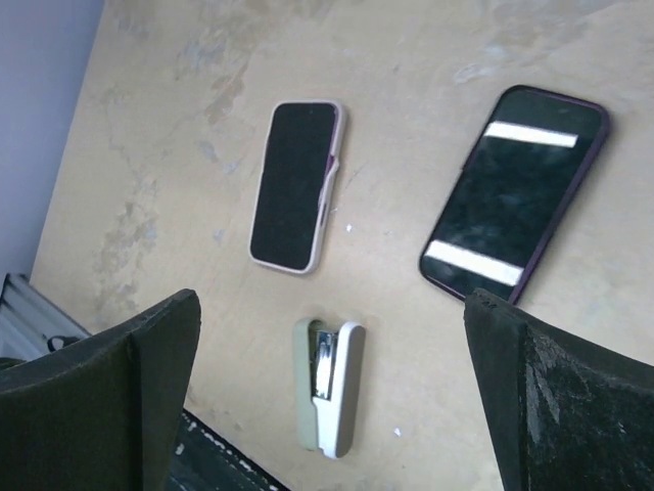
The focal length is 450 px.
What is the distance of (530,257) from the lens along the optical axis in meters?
0.285

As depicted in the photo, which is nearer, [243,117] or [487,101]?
[487,101]

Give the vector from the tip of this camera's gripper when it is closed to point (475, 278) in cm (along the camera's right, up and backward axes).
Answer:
(10.1, -0.5, -15.4)

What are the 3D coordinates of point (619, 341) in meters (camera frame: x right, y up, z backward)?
(0.180, -0.059, -0.265)

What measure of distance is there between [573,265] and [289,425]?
0.858 ft

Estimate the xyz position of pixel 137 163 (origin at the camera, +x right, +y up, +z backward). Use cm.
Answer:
(-22.8, 9.9, -53.8)

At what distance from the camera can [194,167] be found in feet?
1.582

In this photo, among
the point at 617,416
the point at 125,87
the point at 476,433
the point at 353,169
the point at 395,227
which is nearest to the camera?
the point at 617,416

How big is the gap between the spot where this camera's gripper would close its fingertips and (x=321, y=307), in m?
0.235

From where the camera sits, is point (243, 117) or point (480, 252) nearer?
point (480, 252)

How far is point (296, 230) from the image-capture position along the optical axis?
0.389m

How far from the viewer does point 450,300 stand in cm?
32.3

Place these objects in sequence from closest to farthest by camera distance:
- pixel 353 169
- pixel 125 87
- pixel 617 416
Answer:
pixel 617 416, pixel 353 169, pixel 125 87

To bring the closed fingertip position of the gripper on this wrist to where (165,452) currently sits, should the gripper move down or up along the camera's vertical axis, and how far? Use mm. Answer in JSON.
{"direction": "down", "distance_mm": 38}

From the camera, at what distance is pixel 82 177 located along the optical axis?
1.964ft

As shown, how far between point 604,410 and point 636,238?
0.245m

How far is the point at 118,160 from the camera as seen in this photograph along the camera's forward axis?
0.559m

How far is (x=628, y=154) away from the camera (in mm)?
273

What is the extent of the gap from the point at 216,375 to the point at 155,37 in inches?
16.00

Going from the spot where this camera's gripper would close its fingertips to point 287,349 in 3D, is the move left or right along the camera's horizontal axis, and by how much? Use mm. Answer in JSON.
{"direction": "left", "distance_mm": 37}

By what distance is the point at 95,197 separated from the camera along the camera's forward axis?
576 mm

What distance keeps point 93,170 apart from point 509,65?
1.688ft

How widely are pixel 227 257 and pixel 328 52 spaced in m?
0.215

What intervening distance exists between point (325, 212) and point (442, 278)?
11.9 cm

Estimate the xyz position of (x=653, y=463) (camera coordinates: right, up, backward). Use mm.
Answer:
(47, -31, -61)

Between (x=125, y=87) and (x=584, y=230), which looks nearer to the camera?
(x=584, y=230)

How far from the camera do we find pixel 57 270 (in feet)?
2.000
